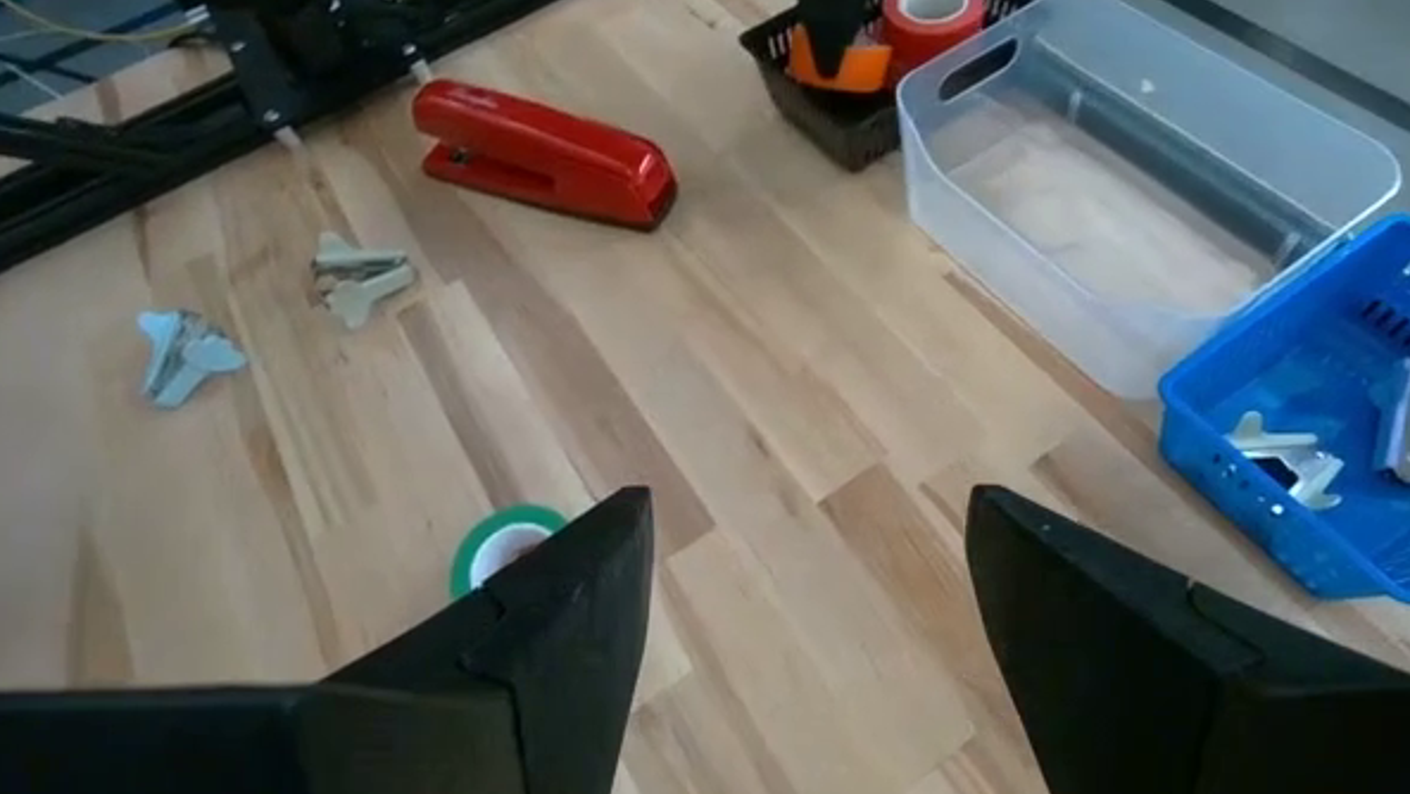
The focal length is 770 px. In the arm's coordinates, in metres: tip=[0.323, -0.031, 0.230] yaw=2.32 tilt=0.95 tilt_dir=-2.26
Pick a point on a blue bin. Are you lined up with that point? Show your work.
Blue bin: at (1392, 300)
Spot straight below the gripper: (884, 752)
Offset right in the picture ≈ 0.254 m
Offset up in the picture ≈ 0.184 m
Picture right, in the arm's axes = (cos(yaw), sin(yaw)) = (cos(2.32), sin(2.32)) = (-0.681, 0.732)
Picture up, in the arm's axes = (-sin(yaw), cos(yaw)) = (-0.732, -0.681)
Move = offset right × picture right + offset up × picture up = 0.254 × (-0.681, 0.732) + 0.184 × (-0.732, -0.681) = (-0.308, 0.061) m
Target = tip + move = (0.323, -0.031) + (-0.308, 0.061) = (0.015, 0.030) m
Distance to move = √((-0.308)² + 0.061²) = 0.314 m
Lined up (within 0.02 m)? 0.314 ≥ 0.02, so no
